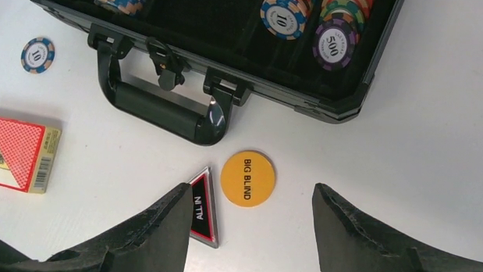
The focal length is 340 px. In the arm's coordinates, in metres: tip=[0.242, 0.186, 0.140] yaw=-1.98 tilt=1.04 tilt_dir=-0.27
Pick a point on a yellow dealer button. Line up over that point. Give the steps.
Yellow dealer button: at (247, 172)
Spot straight below the gripper: (289, 191)
Error right in the picture ≈ -0.036 m
Error up in the picture ≈ 0.017 m
Picture right, in the arm's axes = (cos(yaw), sin(yaw)) = (cos(-1.98), sin(-1.98)) = (-0.398, -0.917)
Picture up, in the arm's axes = (-sin(yaw), cos(yaw)) = (0.917, -0.398)
Move = error right * picture right + error up * picture up = -0.036 * (-0.398, -0.917) + 0.017 * (0.917, -0.398) = (0.030, 0.026) m
Goal = tip + move = (0.242, 0.186) + (0.030, 0.026) = (0.272, 0.212) m
Distance to move = sqrt(0.030^2 + 0.026^2) = 0.040 m
Lined up before the move (within 0.02 m)? 0.040 >= 0.02, so no
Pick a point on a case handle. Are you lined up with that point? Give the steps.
Case handle: at (199, 127)
Spot straight below the gripper: (289, 191)
Error right in the picture ≈ -0.075 m
Error up in the picture ≈ 0.054 m
Picture right, in the arm's axes = (cos(yaw), sin(yaw)) = (cos(-1.98), sin(-1.98)) = (-0.398, -0.917)
Picture up, in the arm's axes = (-sin(yaw), cos(yaw)) = (0.917, -0.398)
Move = error right * picture right + error up * picture up = -0.075 * (-0.398, -0.917) + 0.054 * (0.917, -0.398) = (0.079, 0.047) m
Goal = tip + move = (0.242, 0.186) + (0.079, 0.047) = (0.321, 0.233) m
Distance to move = sqrt(0.079^2 + 0.047^2) = 0.092 m
Lined up (within 0.02 m)? 0.092 >= 0.02, so no
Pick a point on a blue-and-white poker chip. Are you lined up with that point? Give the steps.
Blue-and-white poker chip: at (38, 53)
Spot straight below the gripper: (289, 191)
Error right in the picture ≈ -0.267 m
Error up in the picture ≈ 0.146 m
Picture right, in the arm's axes = (cos(yaw), sin(yaw)) = (cos(-1.98), sin(-1.98)) = (-0.398, -0.917)
Picture up, in the arm's axes = (-sin(yaw), cos(yaw)) = (0.917, -0.398)
Move = error right * picture right + error up * picture up = -0.267 * (-0.398, -0.917) + 0.146 * (0.917, -0.398) = (0.240, 0.187) m
Goal = tip + move = (0.242, 0.186) + (0.240, 0.187) = (0.482, 0.373) m
Distance to move = sqrt(0.240^2 + 0.187^2) = 0.304 m
Lined up (within 0.02 m)? 0.304 >= 0.02, so no
